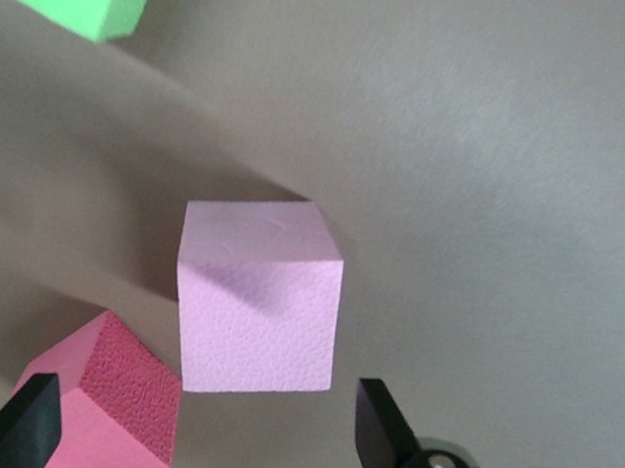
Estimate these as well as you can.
Q: Which way, left or right, should the view swing so the shot moves off the red block near [100, 429] and onto the pink block near [261, 298]?
A: right
Q: In the image, which direction should the red block near [100, 429] be nudged to increase its distance from the pink block near [261, 298], right or left?
A: left
